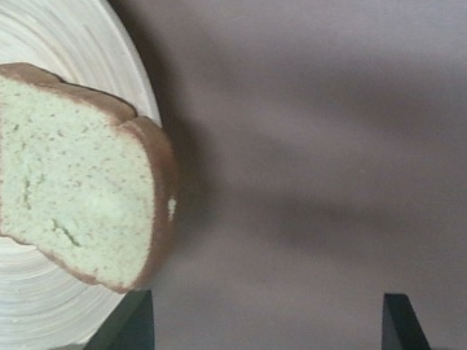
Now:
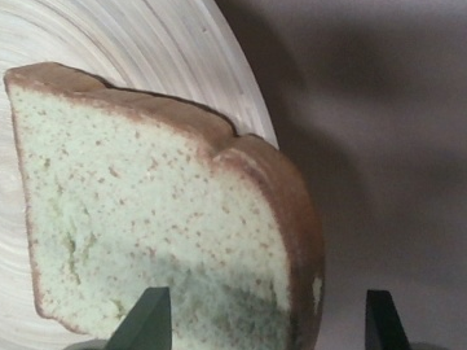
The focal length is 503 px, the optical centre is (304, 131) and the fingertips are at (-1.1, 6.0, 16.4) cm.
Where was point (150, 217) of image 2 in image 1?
[80, 161]
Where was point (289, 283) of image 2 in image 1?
[153, 198]
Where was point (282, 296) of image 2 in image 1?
[150, 206]
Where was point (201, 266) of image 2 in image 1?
[107, 191]
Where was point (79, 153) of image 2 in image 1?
[39, 121]
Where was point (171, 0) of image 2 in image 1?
[105, 34]
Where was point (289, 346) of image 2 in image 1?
[152, 237]
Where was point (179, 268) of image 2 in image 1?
[95, 194]
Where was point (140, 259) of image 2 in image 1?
[71, 189]
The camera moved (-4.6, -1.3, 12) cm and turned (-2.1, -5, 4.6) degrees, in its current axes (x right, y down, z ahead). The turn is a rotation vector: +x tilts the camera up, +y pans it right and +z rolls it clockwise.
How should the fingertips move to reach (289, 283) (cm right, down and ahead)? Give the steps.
Match in image 1: (153, 198)
Lens distortion: small
Corrected for the turn = (153, 198) rotated by (2.1, 5, -4.6) degrees = (205, 188)
Shift in y = 188 - 283 = -95 px
Pixels from centre = 188 - 131 = 57 px
Depth = (focal length * move down - pixels from centre * move ahead) / shift = (503 * (-1.3) - 57 * 12) / (-95) = (-653.9 - 684) / (-95) = -1337.9 / (-95) = 14.1 cm
Right of the camera = (x - centre x) * depth / focal length = (289 - 304) * 14.1 / 503 = -0.4 cm
Down from the camera = (y - centre y) * depth / focal length = (283 - 131) * 14.1 / 503 = 4.3 cm
From the fingertips = (right, down, depth) - fingertips = (-0.4, 4.3, 14.1) - (-1.1, 6.0, 16.4) = (0.7, -1.7, -2.3) cm
Between the fingers? no
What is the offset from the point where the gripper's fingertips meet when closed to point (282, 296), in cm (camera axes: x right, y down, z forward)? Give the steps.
Match in image 1: (150, 206)
Lens distortion: small
Corrected for the turn = (150, 206) rotated by (2.1, 5, -4.6) degrees = (203, 196)
Shift in y = 196 - 296 = -100 px
Pixels from centre = 196 - 131 = 65 px
Depth = (focal length * move down - pixels from centre * move ahead) / shift = (503 * (-1.3) - 65 * 12) / (-100) = (-653.9 - 780) / (-100) = -1433.9 / (-100) = 14.3 cm
Right of the camera = (x - centre x) * depth / focal length = (282 - 304) * 14.3 / 503 = -0.6 cm
Down from the camera = (y - centre y) * depth / focal length = (296 - 131) * 14.3 / 503 = 4.7 cm
From the fingertips = (right, down, depth) - fingertips = (-0.6, 4.7, 14.3) - (-1.1, 6.0, 16.4) = (0.5, -1.3, -2.1) cm
Between the fingers? maybe
